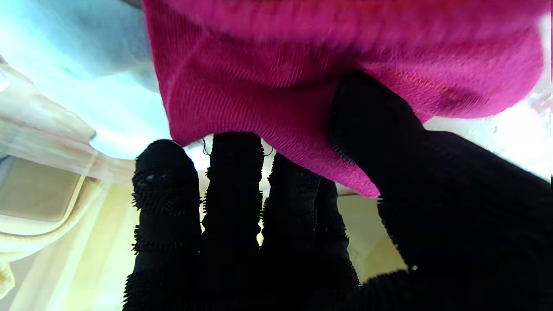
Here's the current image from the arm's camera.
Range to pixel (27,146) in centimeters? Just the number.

25.2

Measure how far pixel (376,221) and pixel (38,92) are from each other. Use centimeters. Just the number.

23.9

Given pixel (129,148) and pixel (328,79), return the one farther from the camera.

pixel (129,148)

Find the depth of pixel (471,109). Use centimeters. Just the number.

8.0

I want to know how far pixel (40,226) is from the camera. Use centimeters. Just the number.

34.4

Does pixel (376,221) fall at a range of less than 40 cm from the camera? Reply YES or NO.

YES

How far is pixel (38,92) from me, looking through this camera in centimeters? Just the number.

13.4

